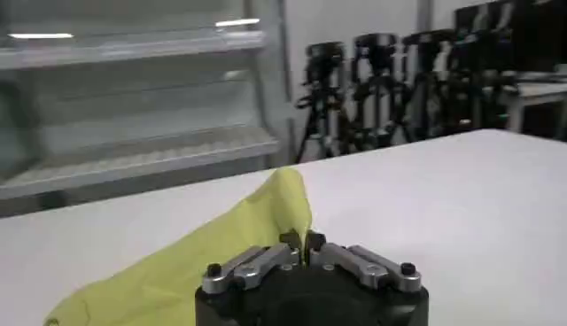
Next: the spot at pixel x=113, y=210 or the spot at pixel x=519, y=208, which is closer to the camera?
The spot at pixel x=519, y=208

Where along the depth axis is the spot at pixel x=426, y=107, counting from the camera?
1.37 metres

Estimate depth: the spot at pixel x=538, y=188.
0.44 metres

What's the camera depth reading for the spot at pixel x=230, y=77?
1.33 metres

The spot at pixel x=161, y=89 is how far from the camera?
1.26 metres

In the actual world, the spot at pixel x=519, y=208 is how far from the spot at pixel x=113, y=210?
0.62 metres

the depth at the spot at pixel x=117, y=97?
1.22 metres

